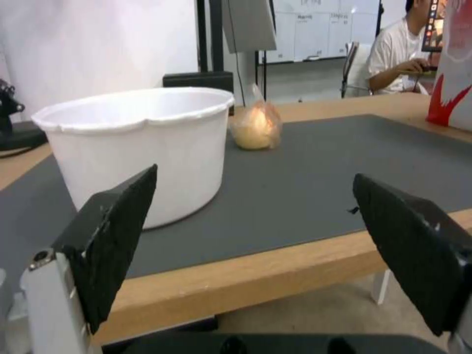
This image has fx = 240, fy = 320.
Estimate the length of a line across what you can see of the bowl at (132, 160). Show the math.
True size: about 18.0 cm
Edges: (60, 170), (224, 148)
Size in pixels = sqrt((224 - 60)^2 + (170 - 148)^2) = 165 px
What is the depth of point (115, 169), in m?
0.228
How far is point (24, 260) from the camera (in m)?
0.232
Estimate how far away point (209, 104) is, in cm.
36.6
